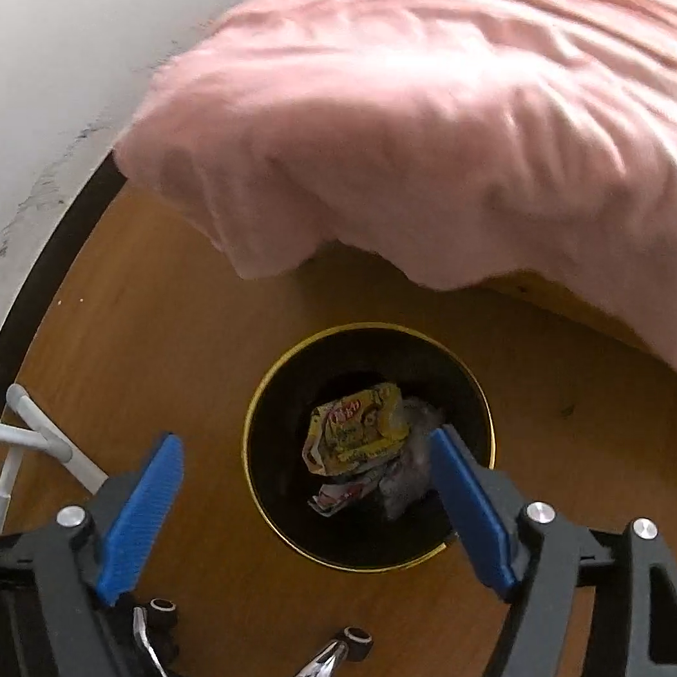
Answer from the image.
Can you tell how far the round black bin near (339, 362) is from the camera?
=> Depth: 18.1 in.
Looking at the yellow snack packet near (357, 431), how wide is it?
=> Around 4.0 in across.
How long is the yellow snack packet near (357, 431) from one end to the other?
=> Roughly 5.6 in at its longest.
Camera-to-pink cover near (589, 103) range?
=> Its depth is about 7.8 in.
